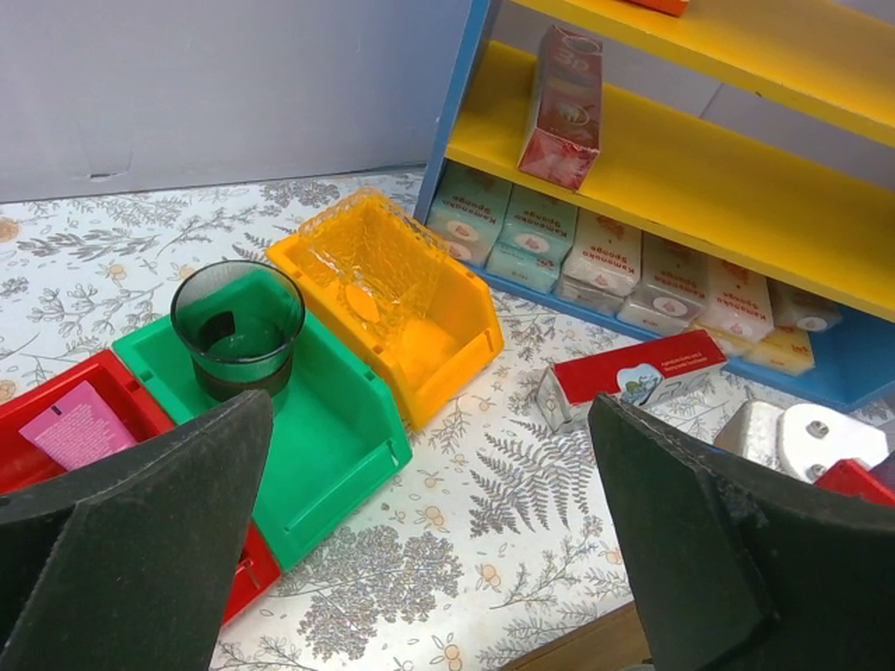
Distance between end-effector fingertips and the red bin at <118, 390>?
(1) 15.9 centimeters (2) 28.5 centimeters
2
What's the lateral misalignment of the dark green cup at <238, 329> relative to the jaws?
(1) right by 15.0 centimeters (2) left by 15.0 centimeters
2
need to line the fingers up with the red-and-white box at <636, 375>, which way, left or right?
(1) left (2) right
2
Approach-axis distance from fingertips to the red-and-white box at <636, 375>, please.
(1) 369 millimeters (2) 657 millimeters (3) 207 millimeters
3
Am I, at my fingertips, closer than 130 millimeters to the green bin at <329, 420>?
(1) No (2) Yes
1
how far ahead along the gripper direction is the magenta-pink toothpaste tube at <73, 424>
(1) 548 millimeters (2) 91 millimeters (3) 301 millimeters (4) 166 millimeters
2
